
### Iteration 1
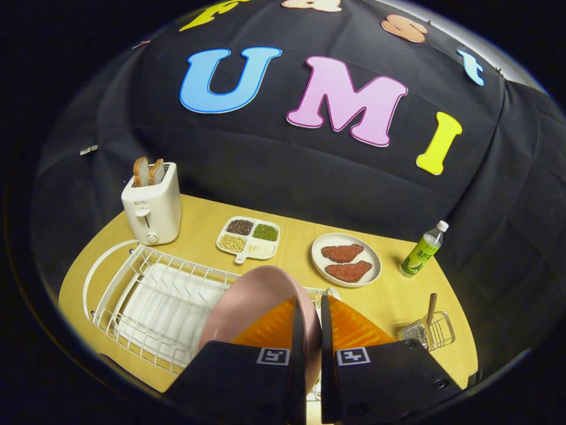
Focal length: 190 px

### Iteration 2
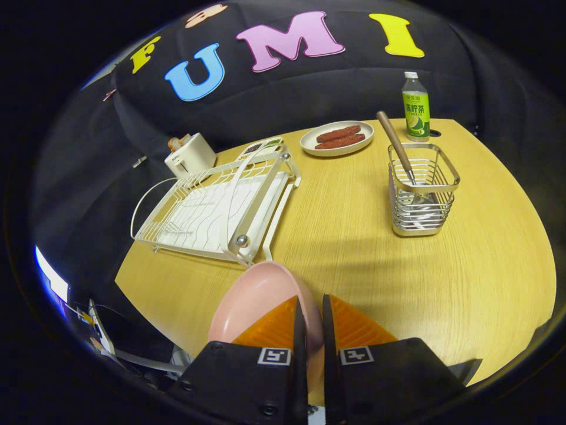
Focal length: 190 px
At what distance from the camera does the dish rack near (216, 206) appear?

46.7 cm

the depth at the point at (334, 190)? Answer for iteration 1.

63.4 cm

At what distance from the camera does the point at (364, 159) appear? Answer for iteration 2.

37.5 cm

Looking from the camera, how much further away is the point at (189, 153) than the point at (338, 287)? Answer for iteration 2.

34.5 cm

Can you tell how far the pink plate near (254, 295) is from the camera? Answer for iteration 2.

22.4 cm

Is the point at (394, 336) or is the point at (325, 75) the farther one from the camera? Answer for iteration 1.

The point at (325, 75)

